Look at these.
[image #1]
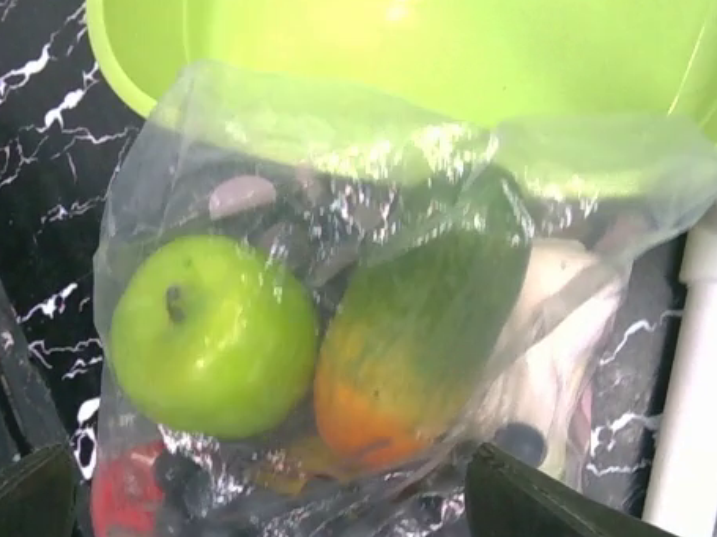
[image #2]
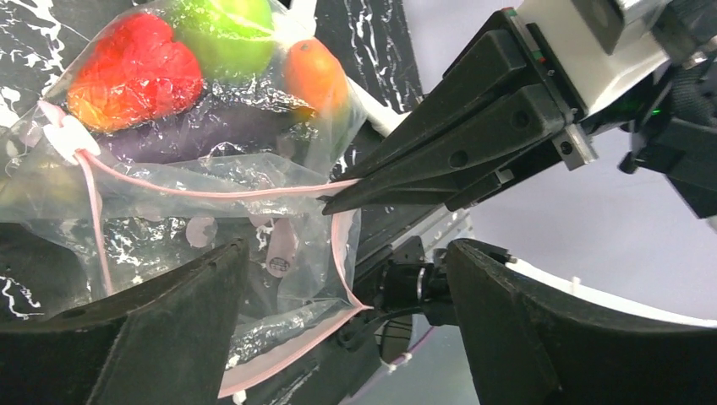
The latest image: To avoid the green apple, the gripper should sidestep right.
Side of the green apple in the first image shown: left.
